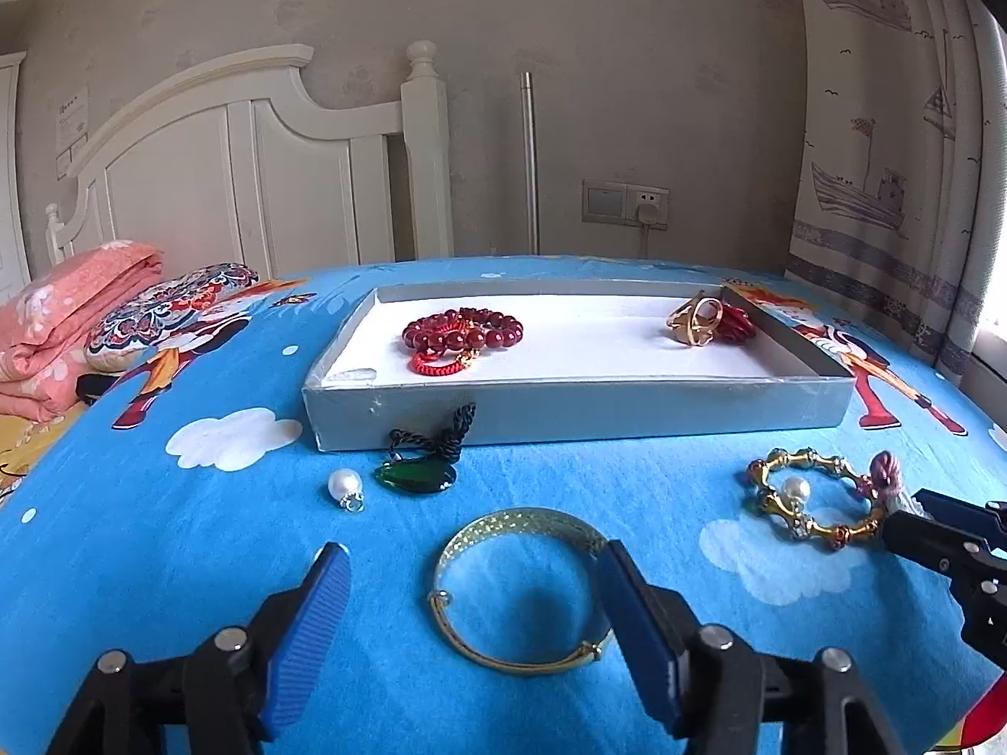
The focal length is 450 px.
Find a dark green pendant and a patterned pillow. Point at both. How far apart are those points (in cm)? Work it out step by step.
Dark green pendant: pixel (413, 476), depth ≈ 17.8 cm
Patterned pillow: pixel (160, 310), depth ≈ 57.8 cm
Gap across the image ≈ 54.1 cm
Depth gap = 57.8 - 17.8 = 40.0 cm
Total distance = √(gap across the image² + depth gap²) = √(54.1² + 40.0²) = 67.3 cm
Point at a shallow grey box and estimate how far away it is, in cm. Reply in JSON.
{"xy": [513, 411], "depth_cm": 19.0}
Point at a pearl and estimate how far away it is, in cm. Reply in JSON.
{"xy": [345, 486], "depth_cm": 17.0}
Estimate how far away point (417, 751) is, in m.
0.09
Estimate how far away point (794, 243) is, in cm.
53.5
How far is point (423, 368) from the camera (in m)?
0.26
